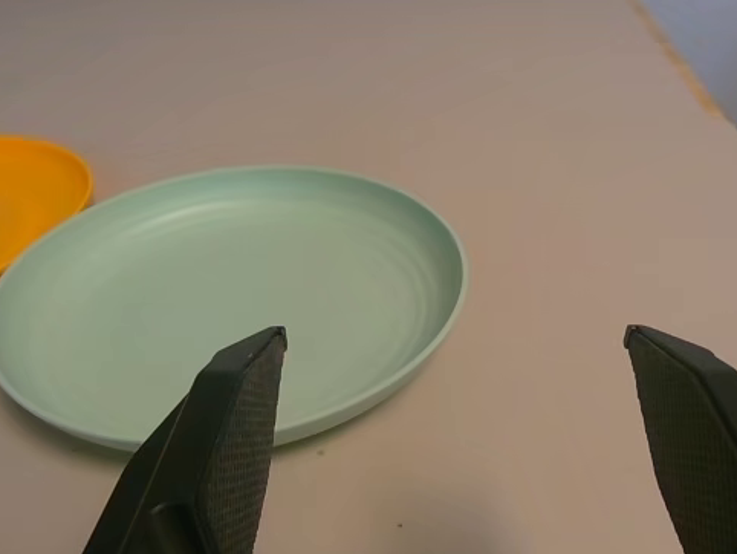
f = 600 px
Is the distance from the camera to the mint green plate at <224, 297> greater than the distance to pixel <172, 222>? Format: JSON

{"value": false}

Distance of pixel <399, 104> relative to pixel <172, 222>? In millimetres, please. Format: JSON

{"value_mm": 202}

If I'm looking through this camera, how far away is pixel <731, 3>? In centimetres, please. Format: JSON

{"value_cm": 75.8}

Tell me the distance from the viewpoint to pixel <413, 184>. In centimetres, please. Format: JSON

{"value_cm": 35.2}

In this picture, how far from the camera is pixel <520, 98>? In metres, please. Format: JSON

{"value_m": 0.448}

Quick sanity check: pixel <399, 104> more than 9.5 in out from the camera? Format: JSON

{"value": true}

